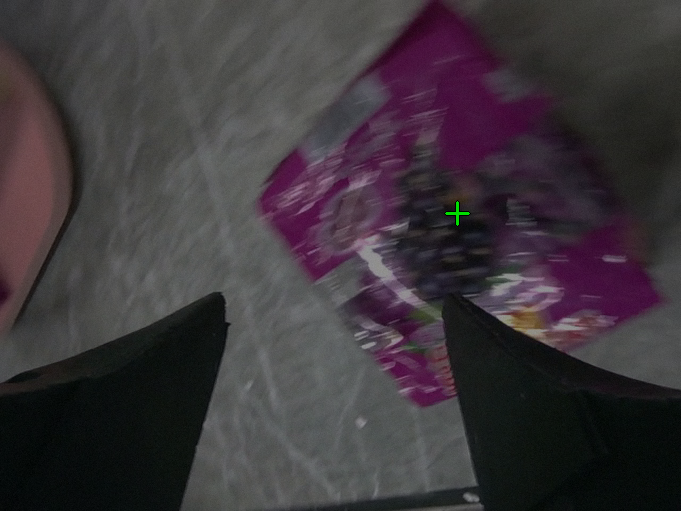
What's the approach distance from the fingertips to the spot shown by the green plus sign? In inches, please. about 1.9 inches
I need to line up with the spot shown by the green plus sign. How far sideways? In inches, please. right: 2.1 inches
